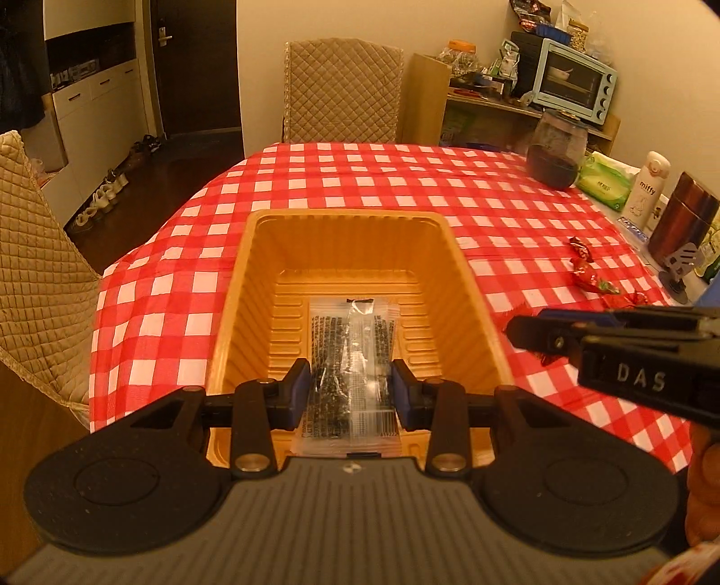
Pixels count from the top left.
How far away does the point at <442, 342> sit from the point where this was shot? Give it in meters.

0.306 m

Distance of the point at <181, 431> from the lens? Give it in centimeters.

6.8 cm

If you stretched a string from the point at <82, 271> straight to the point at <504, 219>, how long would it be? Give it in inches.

40.4 in

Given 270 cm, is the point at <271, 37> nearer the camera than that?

yes

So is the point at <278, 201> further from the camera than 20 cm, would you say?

yes

